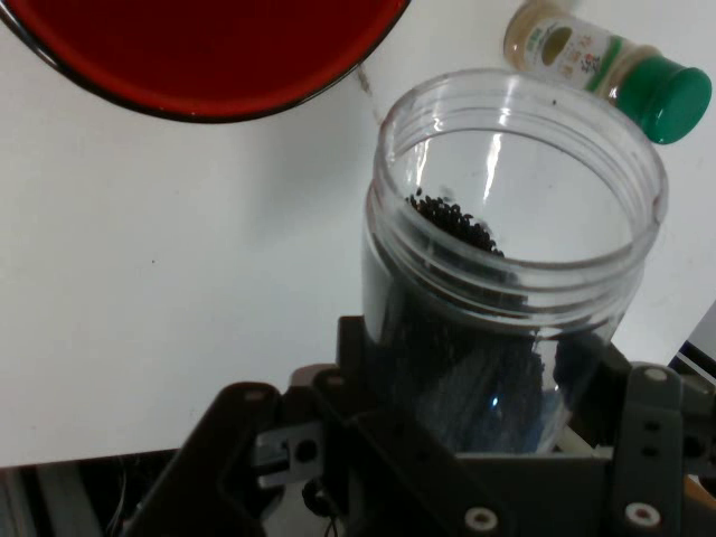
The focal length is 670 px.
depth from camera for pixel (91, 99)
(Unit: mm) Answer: 266
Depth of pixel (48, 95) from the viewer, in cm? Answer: 26
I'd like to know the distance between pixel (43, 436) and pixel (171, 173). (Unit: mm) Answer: 153
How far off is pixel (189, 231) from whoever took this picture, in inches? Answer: 13
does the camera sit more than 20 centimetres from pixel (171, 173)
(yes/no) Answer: Yes
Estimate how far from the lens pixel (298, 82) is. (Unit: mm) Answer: 245
